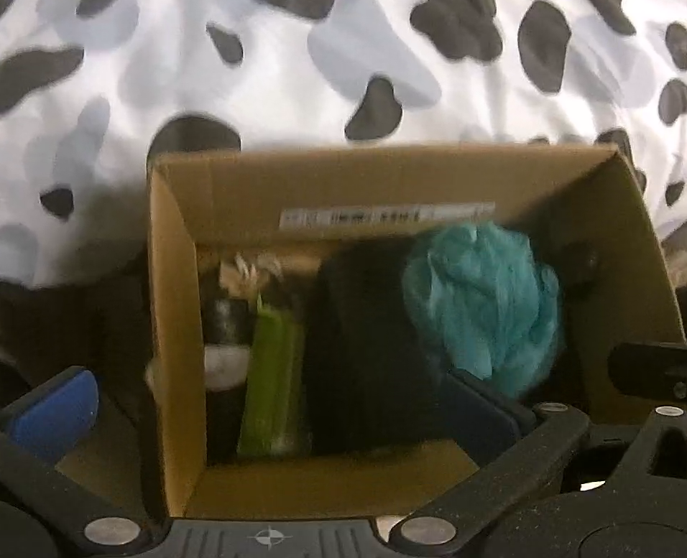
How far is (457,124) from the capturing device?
1.000 ft

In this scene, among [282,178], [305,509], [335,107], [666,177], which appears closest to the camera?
[305,509]

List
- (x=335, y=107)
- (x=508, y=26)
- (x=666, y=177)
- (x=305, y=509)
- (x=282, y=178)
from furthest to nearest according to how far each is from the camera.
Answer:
(x=666, y=177) → (x=508, y=26) → (x=335, y=107) → (x=282, y=178) → (x=305, y=509)

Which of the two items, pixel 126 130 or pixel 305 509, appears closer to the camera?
pixel 305 509

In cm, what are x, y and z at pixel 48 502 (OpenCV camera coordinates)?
(-4.0, 3.3, 6.3)

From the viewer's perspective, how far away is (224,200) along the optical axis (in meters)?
0.26

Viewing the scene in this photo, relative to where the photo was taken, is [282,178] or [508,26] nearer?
[282,178]

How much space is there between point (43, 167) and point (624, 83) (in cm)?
38.5

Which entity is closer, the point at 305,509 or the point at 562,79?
the point at 305,509

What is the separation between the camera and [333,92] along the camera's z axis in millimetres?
283

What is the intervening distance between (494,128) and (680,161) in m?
0.19

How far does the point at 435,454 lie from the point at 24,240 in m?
0.27

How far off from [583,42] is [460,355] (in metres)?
0.24

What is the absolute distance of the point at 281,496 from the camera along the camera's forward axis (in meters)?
0.23

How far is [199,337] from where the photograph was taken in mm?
284

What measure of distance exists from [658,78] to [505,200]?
0.601ft

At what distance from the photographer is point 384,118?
294 mm

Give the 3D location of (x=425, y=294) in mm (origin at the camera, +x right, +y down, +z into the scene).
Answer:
(42, 8, 275)

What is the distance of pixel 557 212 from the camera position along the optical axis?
329 mm

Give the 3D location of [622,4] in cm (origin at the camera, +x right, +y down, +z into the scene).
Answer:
(24.2, -22.0, 35.9)

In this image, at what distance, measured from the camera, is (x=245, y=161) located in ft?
0.76

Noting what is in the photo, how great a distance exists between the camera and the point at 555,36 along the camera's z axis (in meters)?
0.32

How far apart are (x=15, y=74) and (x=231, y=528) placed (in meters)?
0.27
